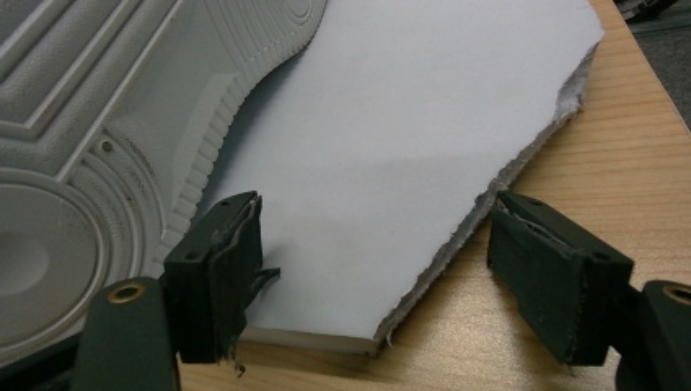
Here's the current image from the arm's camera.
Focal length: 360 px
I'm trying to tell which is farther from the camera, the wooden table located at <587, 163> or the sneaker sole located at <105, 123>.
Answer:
the wooden table
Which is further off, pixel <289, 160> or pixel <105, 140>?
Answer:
pixel <289, 160>
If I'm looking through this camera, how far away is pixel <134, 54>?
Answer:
about 0.097 m
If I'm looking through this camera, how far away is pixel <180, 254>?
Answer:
about 0.068 m
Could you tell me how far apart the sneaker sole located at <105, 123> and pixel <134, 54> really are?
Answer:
about 0.022 m
